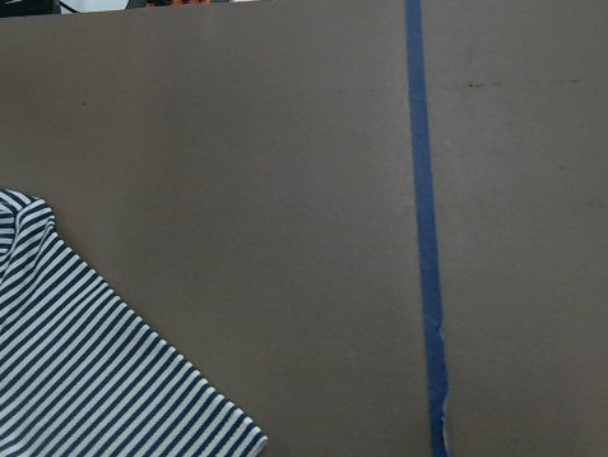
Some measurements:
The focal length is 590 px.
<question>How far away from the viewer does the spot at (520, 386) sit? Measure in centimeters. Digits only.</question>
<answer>29.5</answer>
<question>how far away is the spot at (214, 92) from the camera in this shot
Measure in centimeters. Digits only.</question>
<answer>37.4</answer>
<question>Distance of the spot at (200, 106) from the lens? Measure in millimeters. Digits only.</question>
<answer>371</answer>
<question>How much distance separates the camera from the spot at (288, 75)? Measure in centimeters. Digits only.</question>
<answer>37.4</answer>
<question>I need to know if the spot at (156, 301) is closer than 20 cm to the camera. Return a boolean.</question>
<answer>false</answer>
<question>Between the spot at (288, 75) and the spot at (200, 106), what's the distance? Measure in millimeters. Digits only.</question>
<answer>59</answer>
